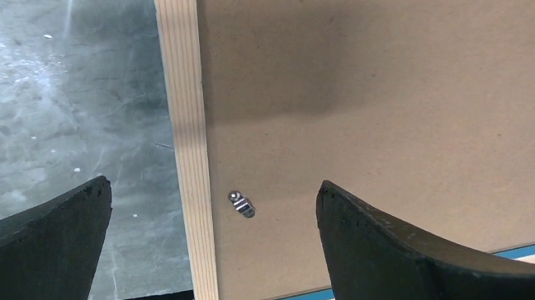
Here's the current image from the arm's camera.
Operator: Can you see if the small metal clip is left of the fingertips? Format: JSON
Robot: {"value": false}
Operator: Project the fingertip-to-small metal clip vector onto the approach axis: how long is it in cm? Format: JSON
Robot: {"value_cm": 2.7}
